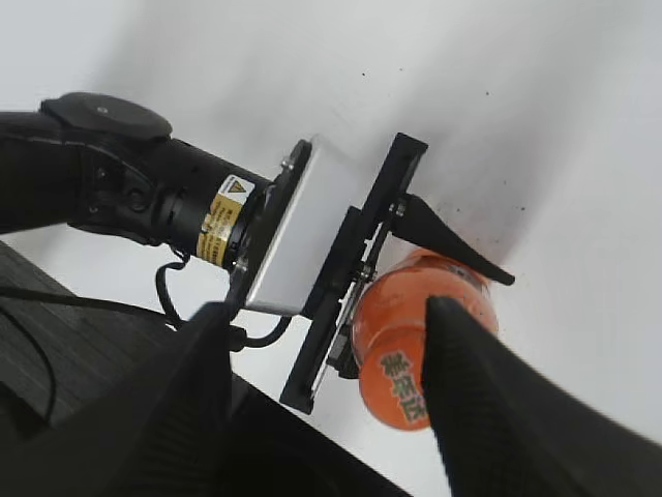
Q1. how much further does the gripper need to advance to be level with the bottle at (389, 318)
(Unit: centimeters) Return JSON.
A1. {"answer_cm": 5}

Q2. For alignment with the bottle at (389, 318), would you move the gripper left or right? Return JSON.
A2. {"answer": "right"}

